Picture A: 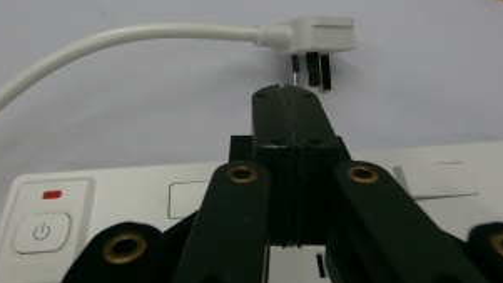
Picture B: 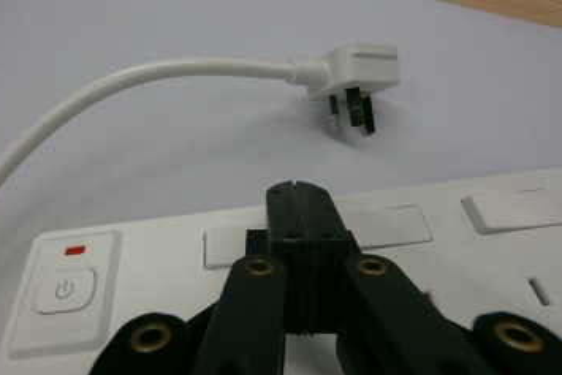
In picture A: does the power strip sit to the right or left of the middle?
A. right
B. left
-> A.
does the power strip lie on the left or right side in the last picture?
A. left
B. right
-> B.
